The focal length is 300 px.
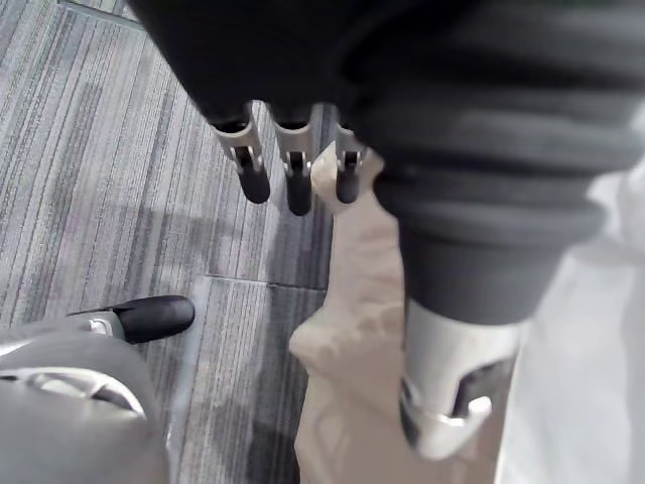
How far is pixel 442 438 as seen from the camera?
7.9cm

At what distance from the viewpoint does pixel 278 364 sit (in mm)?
575

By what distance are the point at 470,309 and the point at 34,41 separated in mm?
799

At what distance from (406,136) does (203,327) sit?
1.847ft

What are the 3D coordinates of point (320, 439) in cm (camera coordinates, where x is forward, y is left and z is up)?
(32.3, 1.1, -20.1)

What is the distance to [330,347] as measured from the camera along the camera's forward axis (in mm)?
330

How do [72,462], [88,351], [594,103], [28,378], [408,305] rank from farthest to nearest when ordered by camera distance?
[88,351] → [28,378] → [72,462] → [408,305] → [594,103]

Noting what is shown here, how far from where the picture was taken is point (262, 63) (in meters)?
0.069

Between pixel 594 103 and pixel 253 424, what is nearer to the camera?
pixel 594 103

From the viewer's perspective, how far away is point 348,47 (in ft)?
0.184

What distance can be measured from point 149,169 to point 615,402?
0.652 metres

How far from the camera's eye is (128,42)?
575 millimetres

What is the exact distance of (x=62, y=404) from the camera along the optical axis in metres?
0.169

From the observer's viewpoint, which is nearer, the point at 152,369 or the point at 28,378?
the point at 28,378

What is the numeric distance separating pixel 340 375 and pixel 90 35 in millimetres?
729

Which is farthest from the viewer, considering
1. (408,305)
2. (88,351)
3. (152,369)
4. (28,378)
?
(152,369)

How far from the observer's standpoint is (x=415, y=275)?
6.9 cm

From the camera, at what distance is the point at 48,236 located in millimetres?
479

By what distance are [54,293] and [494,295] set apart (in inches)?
24.38

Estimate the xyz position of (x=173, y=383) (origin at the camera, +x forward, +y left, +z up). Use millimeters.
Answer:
(508, 263, -223)

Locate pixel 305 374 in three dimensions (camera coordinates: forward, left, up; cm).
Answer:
(58.9, 4.9, -24.1)

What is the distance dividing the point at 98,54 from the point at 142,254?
37.8cm

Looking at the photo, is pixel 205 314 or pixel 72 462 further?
pixel 205 314
